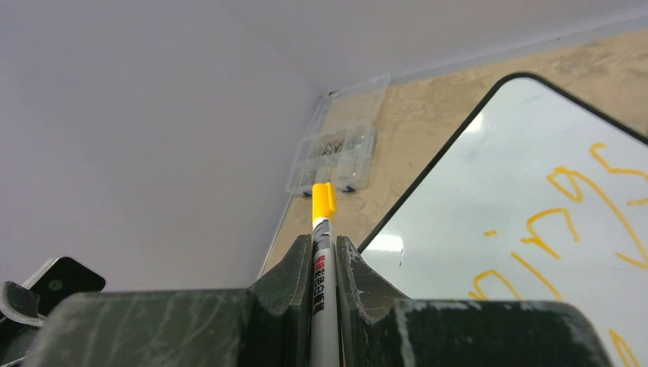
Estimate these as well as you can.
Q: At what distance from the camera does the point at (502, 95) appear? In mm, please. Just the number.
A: 284
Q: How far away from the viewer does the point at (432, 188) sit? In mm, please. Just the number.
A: 298
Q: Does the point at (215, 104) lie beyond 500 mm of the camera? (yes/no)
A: yes
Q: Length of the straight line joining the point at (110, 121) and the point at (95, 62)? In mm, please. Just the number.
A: 98
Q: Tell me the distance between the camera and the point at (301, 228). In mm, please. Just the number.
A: 685
